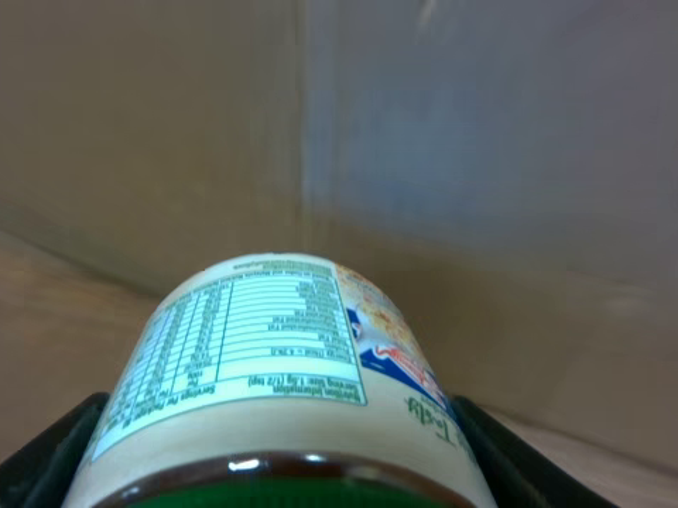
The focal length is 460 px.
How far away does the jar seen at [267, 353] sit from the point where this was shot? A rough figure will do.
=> Relative to the camera, the jar seen at [267, 353] sits at a depth of 0.07 meters.
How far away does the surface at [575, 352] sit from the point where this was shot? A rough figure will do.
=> Relative to the camera, the surface at [575, 352] sits at a depth of 0.22 meters.
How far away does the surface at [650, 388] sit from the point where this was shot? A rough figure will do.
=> Relative to the camera, the surface at [650, 388] sits at a depth of 0.22 meters.
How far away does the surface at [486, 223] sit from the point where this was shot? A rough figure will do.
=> Relative to the camera, the surface at [486, 223] sits at a depth of 0.19 meters.
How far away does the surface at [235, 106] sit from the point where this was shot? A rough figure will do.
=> Relative to the camera, the surface at [235, 106] sits at a depth of 0.19 meters.
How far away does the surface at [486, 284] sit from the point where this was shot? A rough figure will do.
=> Relative to the camera, the surface at [486, 284] sits at a depth of 0.21 meters.
